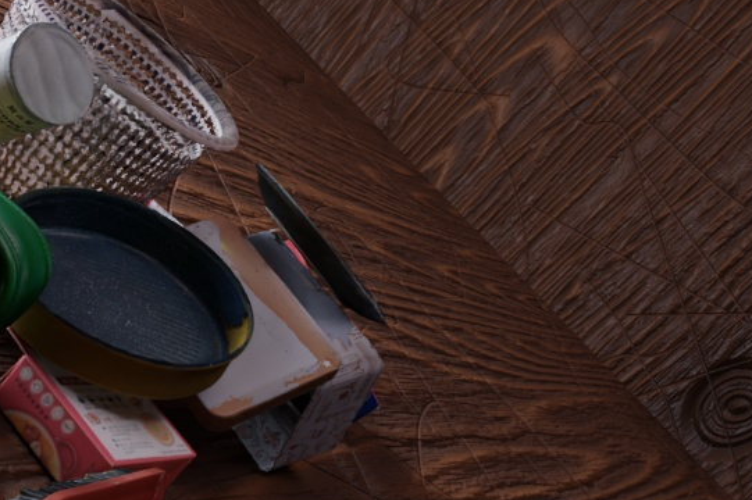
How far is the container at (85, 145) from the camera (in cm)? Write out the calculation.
Edges: (0, 152), (167, 152)
Real size ≈ 16.4 cm
Size in pixels = 167 − 0 = 167 px
Focal length ≈ 1280 px
Distance from the camera = focal length × real size / size in pixels = 1280 × 16.4 / 167 = 125.7 cm
